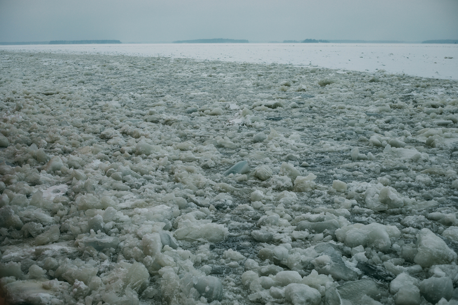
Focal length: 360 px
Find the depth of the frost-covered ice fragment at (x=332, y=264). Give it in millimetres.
4522

